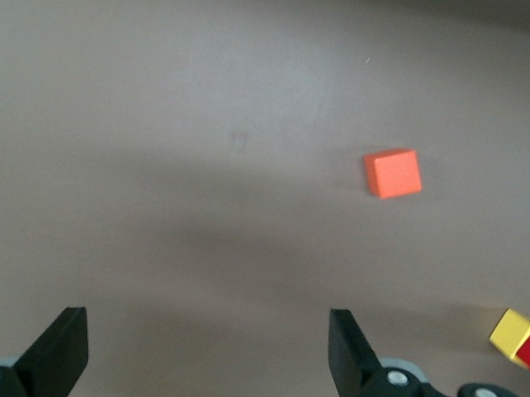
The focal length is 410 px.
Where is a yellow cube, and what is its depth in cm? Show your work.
Position in the image: (515, 327)
Endpoints: (506, 356), (525, 317)
Size in pixels = √((525 - 506)² + (356 - 317)²) = 43 px
Physical size ≈ 5.5 cm
Distance = focal length × physical size / size in pixels = 410 × 5.5 / 43 = 52.4 cm
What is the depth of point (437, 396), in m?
0.105
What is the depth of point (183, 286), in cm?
55.9
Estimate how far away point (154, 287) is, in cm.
56.1
